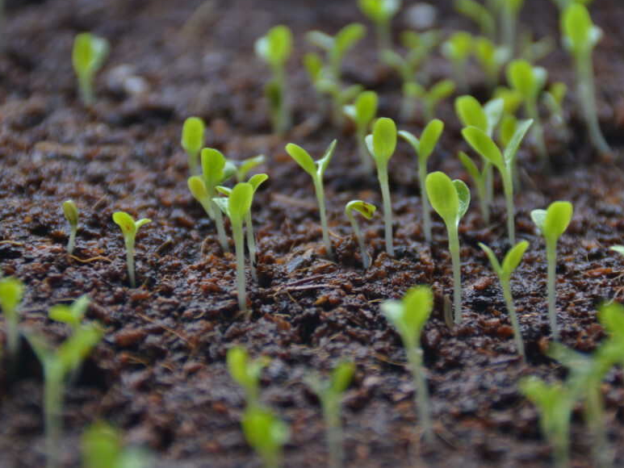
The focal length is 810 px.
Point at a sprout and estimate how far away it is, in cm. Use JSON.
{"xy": [410, 335], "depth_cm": 17.8}
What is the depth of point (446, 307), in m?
0.221
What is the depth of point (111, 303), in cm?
21.9
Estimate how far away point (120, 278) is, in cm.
22.7
